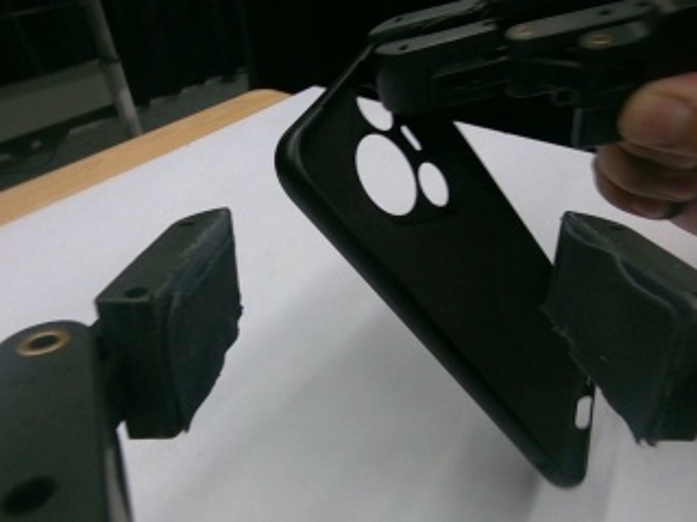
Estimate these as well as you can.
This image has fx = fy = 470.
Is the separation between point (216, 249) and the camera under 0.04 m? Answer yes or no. No
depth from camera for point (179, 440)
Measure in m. Approx. 0.225 m
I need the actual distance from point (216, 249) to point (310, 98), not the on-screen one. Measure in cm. Approx. 51.2 cm
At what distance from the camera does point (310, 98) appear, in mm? Approx. 566 mm
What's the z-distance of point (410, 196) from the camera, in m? Approx. 0.391 m
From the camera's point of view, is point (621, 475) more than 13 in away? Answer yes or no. No
